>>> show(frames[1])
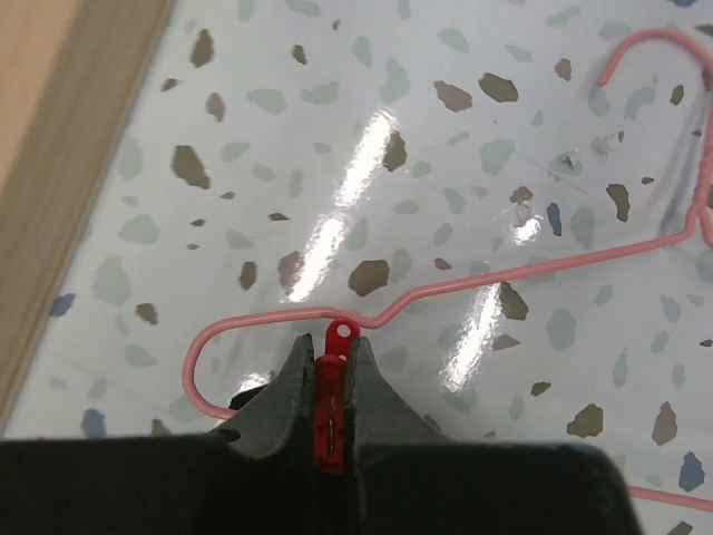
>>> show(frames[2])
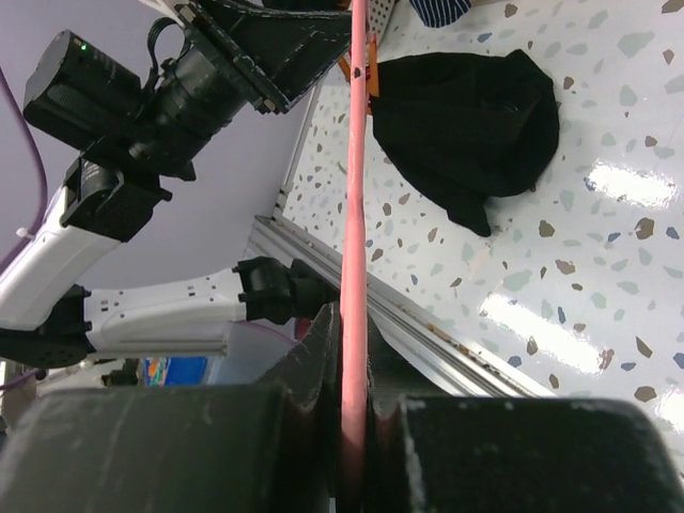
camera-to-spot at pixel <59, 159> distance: 645 mm
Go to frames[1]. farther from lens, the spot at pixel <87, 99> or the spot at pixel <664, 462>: the spot at pixel <664, 462>
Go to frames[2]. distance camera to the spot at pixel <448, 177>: 470 mm
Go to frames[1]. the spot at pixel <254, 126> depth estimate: 212 mm
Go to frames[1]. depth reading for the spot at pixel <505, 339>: 211 mm
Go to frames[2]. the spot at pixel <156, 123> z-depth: 329 mm
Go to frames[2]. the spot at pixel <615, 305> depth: 374 mm
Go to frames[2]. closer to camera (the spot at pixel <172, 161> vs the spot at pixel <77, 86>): the spot at pixel <77, 86>
